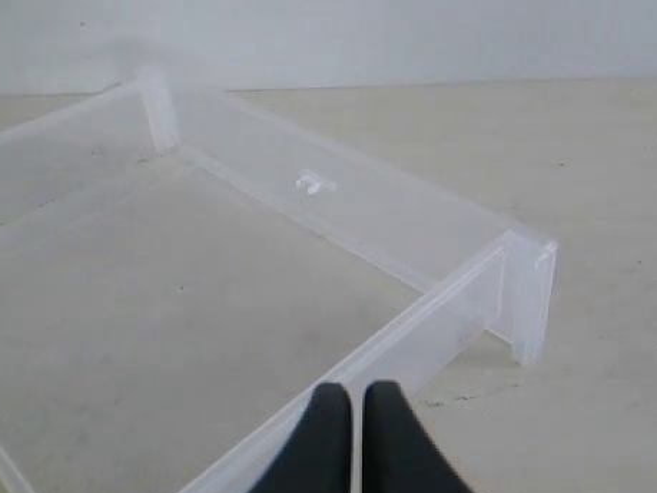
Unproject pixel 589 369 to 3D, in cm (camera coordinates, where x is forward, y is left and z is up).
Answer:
(35.9, -13.4, -6.3)

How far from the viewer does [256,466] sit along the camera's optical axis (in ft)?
0.859

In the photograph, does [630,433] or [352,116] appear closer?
[630,433]

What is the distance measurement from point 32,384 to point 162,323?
72mm

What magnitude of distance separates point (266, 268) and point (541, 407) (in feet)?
0.613

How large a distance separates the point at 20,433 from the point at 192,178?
24.1 centimetres

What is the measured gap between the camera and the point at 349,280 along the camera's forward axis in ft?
1.409

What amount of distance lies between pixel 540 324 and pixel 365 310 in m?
0.100

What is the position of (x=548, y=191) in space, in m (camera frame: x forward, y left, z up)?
(0.500, -0.158, 0.040)

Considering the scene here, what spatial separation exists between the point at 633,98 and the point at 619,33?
0.059m

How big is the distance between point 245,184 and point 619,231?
26.3 cm

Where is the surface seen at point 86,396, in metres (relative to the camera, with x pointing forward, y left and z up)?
(0.363, 0.121, -0.075)

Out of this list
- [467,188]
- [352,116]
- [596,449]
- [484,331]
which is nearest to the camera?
[596,449]

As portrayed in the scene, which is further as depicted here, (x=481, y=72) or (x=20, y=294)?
(x=481, y=72)

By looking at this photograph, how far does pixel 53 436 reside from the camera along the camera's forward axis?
34.4 cm

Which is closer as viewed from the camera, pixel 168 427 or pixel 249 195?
pixel 168 427

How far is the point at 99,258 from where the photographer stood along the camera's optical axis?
0.459 m

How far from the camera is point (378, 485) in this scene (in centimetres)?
9.2

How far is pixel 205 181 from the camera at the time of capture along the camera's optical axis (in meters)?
0.534

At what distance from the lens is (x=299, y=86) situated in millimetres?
665

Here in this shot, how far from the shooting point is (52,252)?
467 mm

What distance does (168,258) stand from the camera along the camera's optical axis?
0.456m

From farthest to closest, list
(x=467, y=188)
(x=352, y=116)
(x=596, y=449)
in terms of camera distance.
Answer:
(x=352, y=116)
(x=467, y=188)
(x=596, y=449)
